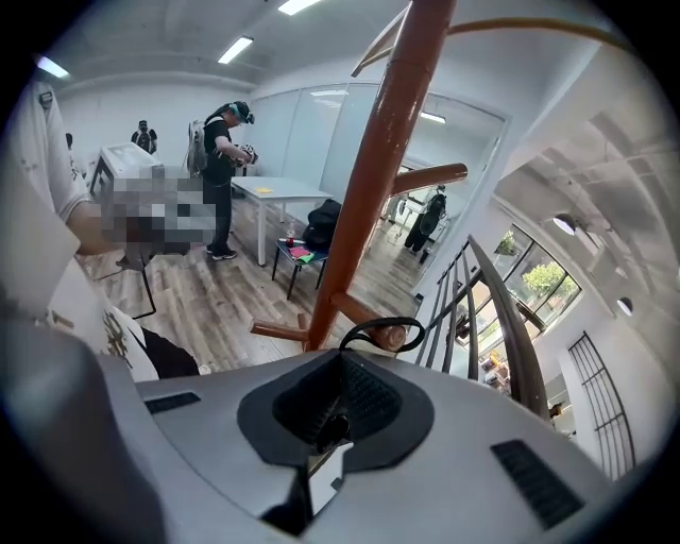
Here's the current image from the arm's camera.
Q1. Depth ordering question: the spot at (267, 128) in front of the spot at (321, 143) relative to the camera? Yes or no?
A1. No

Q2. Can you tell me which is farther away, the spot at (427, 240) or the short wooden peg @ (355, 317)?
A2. The spot at (427, 240)

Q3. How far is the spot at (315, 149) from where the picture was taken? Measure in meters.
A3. 2.25 metres

